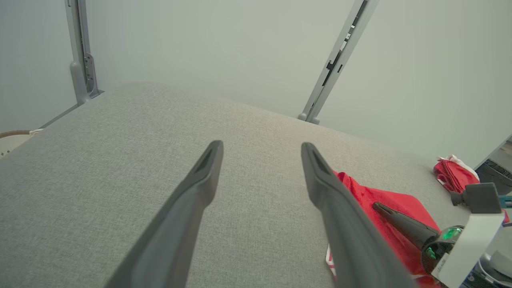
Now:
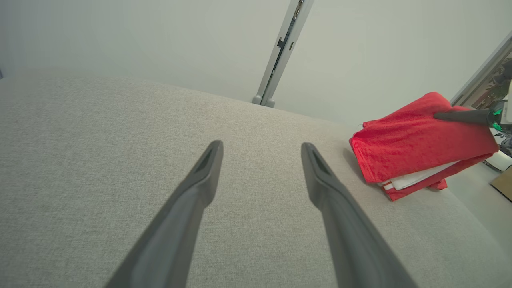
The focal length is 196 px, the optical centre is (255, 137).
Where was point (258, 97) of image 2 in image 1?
[304, 114]
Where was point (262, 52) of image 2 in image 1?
[311, 73]
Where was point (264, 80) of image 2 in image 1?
[311, 99]
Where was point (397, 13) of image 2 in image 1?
[454, 38]
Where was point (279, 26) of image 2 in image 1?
[329, 50]
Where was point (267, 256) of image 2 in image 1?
[321, 253]
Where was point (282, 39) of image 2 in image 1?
[332, 62]
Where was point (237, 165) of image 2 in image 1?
[293, 173]
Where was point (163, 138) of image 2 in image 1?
[234, 144]
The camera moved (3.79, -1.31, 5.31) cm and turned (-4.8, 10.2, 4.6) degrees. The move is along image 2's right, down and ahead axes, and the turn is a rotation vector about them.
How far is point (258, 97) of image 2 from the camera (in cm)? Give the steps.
Same point in image 1: (304, 114)
Lens distortion: small
Without the rotation = (304, 114) rotated by (4.8, -10.2, -4.6) degrees = (266, 96)
Disparity in x = 266 - 258 = 8 px, too small to triangulate
Depth by eye ≈ 90.9 cm
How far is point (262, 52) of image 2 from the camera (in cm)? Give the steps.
Same point in image 1: (311, 73)
Lens distortion: small
Without the rotation = (311, 73) rotated by (4.8, -10.2, -4.6) degrees = (270, 54)
Disparity in x = 270 - 262 = 8 px, too small to triangulate
Depth by eye ≈ 78.7 cm
